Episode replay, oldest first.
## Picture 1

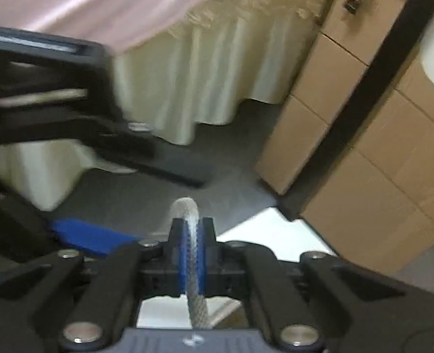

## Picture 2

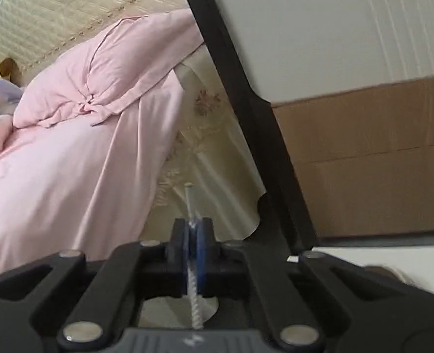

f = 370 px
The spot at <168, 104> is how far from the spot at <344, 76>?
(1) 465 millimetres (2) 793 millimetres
(1) 465 millimetres
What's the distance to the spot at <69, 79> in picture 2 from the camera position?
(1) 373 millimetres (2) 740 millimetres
(2) 740 millimetres
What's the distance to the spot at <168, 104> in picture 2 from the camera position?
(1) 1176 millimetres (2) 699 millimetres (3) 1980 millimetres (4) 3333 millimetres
(2) 699 millimetres
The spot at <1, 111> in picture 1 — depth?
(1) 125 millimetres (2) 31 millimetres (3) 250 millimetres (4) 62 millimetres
(1) 125 millimetres
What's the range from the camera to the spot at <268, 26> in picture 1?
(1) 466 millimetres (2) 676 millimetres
(2) 676 millimetres
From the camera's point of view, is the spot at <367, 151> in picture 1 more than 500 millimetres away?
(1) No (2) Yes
(2) Yes
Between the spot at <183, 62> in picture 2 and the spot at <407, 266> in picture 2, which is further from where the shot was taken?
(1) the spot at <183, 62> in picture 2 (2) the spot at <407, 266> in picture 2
(1) the spot at <183, 62> in picture 2
